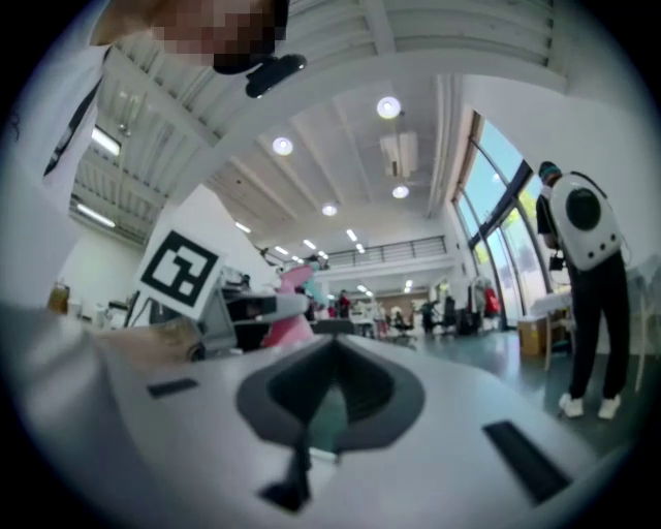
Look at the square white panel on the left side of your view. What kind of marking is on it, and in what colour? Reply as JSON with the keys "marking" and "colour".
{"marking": "square fiducial marker", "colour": "black"}

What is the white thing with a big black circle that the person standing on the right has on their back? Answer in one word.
Backpack

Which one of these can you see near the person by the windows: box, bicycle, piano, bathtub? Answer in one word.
Box

distance camera the spot @ (291, 309)
0.17 meters

